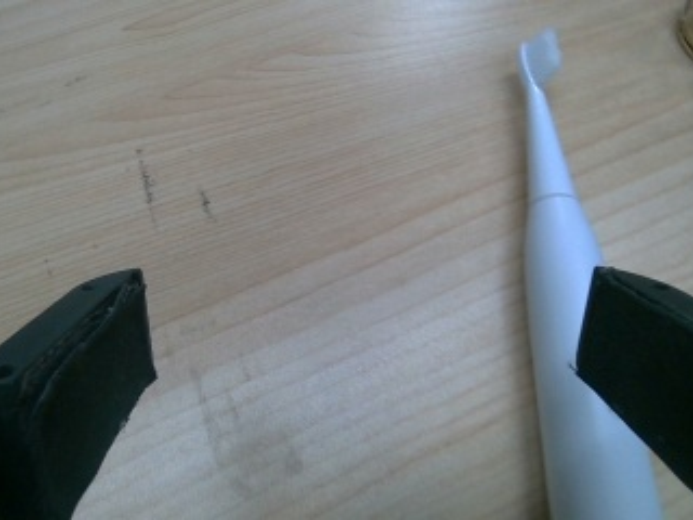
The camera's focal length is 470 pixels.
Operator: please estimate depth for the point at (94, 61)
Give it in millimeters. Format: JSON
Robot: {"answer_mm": 215}
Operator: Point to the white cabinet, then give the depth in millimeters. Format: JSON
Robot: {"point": null, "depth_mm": null}
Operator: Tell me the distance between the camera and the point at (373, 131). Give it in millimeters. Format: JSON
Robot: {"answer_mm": 196}
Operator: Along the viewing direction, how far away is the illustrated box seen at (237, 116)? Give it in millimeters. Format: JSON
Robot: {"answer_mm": null}
